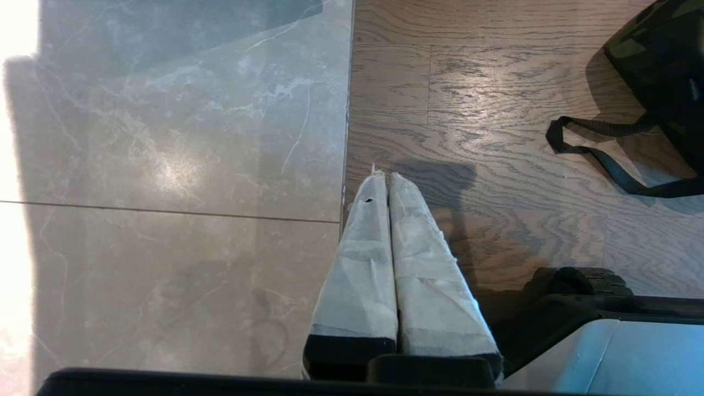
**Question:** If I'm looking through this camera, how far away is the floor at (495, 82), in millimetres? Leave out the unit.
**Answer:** 551

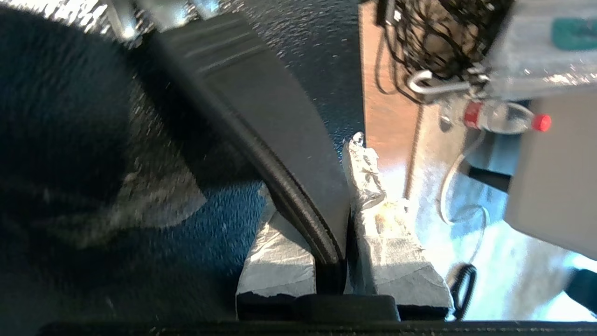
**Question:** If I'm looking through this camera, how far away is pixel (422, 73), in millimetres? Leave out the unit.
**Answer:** 656

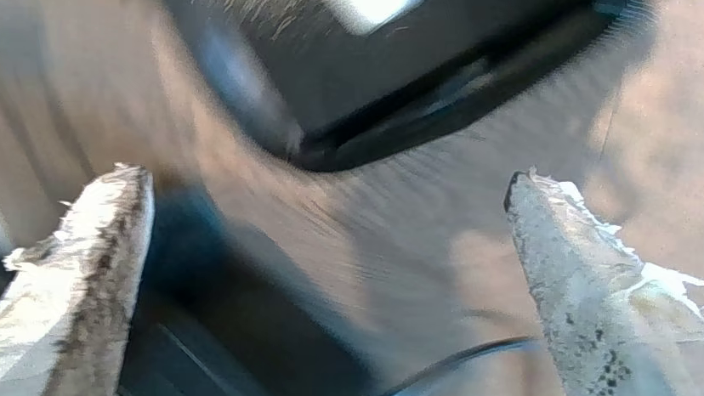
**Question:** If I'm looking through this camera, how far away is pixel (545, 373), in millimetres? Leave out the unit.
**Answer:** 480

